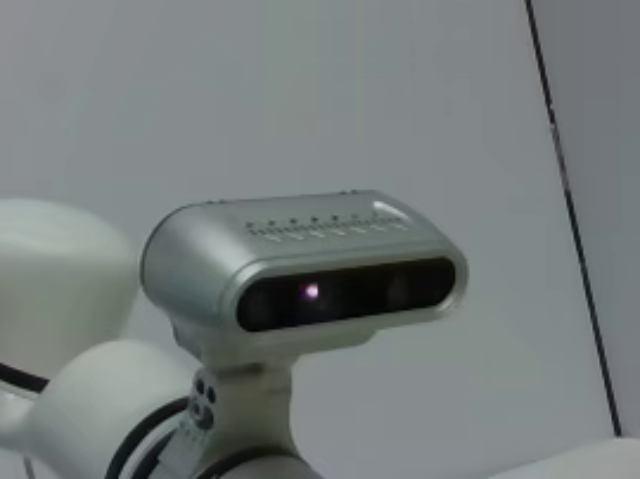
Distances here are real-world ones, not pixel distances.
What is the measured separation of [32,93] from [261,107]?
0.500 feet

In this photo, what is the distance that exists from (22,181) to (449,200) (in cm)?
29.6

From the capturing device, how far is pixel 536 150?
1035mm

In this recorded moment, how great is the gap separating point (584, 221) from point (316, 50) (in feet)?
0.759

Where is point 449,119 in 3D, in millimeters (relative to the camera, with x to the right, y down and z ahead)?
(91, -85, 1013)

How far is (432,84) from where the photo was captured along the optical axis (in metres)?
1.008

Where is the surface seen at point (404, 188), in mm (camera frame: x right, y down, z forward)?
(59, -36, 1003)

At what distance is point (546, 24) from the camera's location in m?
1.019

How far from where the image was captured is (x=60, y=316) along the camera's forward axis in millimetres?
566

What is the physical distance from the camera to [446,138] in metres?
1.012

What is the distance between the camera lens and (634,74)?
36.79 inches

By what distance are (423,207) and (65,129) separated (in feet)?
0.834

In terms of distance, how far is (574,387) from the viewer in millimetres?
1045

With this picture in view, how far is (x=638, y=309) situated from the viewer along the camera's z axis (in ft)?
3.258

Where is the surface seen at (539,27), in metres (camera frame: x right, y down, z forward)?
(0.157, -0.152, 1.026)

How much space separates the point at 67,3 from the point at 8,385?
42.0 centimetres

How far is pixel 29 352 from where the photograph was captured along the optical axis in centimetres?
56.6

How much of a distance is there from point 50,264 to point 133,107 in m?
0.394
